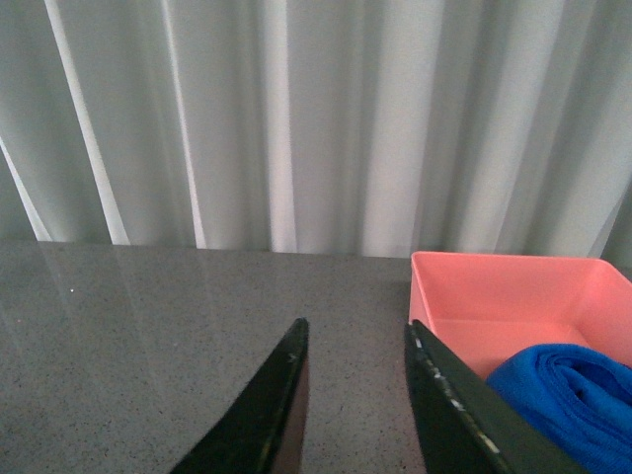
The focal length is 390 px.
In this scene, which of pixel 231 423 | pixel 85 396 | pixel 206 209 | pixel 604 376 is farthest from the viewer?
pixel 206 209

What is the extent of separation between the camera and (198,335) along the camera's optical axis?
1.716 ft

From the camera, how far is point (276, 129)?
1.992 feet

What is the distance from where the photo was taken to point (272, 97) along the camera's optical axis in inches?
23.16

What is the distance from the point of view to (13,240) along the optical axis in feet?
2.484

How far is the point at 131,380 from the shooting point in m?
0.455

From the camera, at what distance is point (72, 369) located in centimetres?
46.9

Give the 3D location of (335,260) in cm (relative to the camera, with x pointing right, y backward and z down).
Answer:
(3.3, -70.2, 3.3)

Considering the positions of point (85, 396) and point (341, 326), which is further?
point (341, 326)

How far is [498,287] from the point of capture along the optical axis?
527 millimetres

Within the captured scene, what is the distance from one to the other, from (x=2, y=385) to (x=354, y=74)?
1.977 ft

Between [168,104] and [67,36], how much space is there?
154mm

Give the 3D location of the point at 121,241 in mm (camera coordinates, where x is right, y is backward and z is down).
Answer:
(-364, -732, -1)

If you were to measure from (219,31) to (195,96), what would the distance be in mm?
99

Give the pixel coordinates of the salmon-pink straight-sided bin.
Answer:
(493,297)

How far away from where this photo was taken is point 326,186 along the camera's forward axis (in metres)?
0.663

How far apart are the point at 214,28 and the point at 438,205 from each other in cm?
45.4

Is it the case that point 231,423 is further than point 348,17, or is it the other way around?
point 348,17

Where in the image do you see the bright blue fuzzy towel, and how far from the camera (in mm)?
(558, 395), 340 mm
